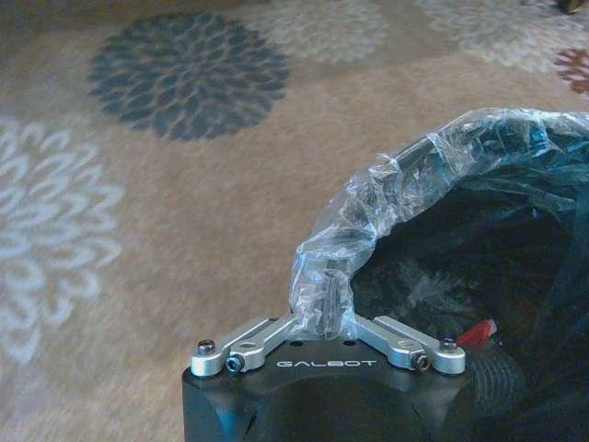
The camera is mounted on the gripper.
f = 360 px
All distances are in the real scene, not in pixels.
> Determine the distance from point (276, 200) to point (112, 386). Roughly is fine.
13 inches
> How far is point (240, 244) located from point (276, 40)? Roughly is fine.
20 inches
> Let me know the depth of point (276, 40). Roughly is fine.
31 inches
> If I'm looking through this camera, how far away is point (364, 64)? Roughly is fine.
31 inches
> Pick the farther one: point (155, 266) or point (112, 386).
point (155, 266)
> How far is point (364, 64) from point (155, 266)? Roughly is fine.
23 inches
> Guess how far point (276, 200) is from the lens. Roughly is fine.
23 inches
